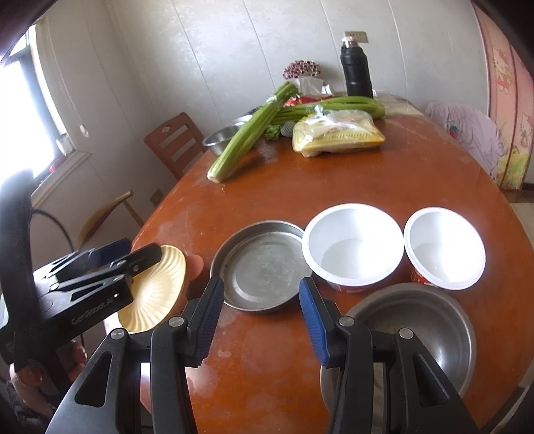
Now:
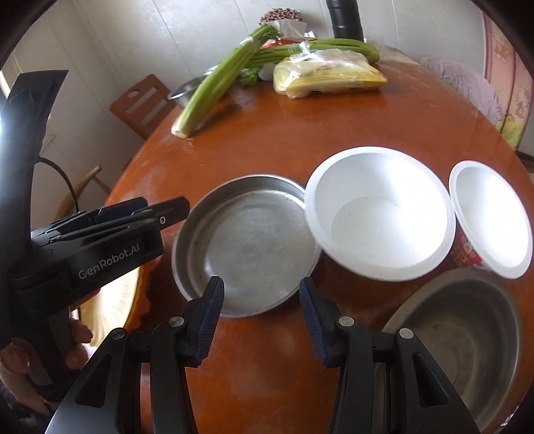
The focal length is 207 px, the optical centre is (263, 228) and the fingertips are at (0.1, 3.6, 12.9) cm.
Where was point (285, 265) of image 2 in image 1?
[289, 283]
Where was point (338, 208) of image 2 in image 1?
[328, 246]
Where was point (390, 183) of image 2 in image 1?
[366, 229]
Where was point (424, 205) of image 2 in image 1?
[387, 243]
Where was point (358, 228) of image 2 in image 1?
[341, 260]
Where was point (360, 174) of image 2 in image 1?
[345, 223]
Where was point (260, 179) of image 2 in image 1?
[276, 224]
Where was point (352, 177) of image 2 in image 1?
[339, 225]
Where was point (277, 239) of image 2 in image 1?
[285, 265]
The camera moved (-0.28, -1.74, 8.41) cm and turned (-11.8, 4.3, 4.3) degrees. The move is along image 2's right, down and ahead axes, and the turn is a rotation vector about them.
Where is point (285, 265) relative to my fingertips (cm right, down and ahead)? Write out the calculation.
Same point in image 1: (289, 283)
Lens distortion: small
Corrected for the turn = (289, 283) rotated by (11.8, -4.3, -4.3) degrees = (275, 238)
Parallax in y = 238 − 265 = -27 px
Pixels from centre = 238 − 228 = 10 px
Depth = (focal length × move down − pixels from centre × move ahead) ÷ parallax = (207 × (-1.74) − 10 × 8.41) ÷ (-27) = (-360.18 − 84.1) ÷ (-27) = -444.28 ÷ (-27) = 16.5 cm
Right of the camera = (x − centre x) × depth ÷ focal length = (285 − 263) × 16.5 ÷ 207 = 1.8 cm
Down from the camera = (y − centre y) × depth ÷ focal length = (265 − 228) × 16.5 ÷ 207 = 2.9 cm
From the fingertips = (right, down, depth) − fingertips = (1.8, 2.9, 16.5) − (0.1, 3.6, 12.9) = (1.7, -0.7, 3.6) cm
Between the fingers? no
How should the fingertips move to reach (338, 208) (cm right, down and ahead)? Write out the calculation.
Same point in image 1: (328, 246)
Lens distortion: small
Corrected for the turn = (328, 246) rotated by (11.8, -4.3, -4.3) degrees = (311, 199)
Parallax in x = 311 − 338 = -27 px
Pixels from centre = 311 − 263 = 48 px
Depth = (focal length × move right − pixels from centre × move ahead) ÷ parallax = (207 × (-0.28) − 48 × 8.41) ÷ (-27) = (-57.96 − 403.68) ÷ (-27) = -461.64 ÷ (-27) = 17.1 cm
Right of the camera ≈ 6.6 cm
Down from the camera ≈ -1.7 cm
From the fingertips = (right, down, depth) − fingertips = (6.6, -1.7, 17.1) − (0.1, 3.6, 12.9) = (6.5, -5.3, 4.2) cm
Between the fingers? no
